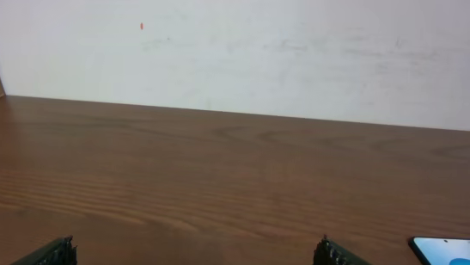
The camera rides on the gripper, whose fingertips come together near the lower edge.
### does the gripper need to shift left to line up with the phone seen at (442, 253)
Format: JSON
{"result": false}

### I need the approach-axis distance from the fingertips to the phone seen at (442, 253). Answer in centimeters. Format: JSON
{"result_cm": 14.7}

